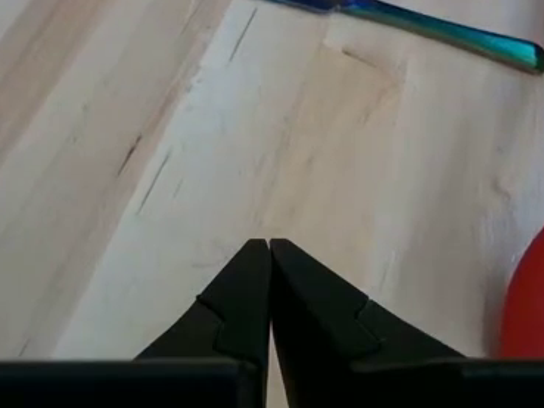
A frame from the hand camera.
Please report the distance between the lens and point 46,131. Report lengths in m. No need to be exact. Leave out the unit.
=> 0.16
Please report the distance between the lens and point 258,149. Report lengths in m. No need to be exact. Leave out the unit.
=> 0.19
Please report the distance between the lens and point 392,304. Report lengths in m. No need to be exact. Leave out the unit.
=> 0.18
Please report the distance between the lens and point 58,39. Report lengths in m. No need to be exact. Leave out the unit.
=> 0.18
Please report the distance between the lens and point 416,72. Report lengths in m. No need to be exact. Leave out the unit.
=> 0.24
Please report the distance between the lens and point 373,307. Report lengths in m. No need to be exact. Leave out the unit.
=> 0.07
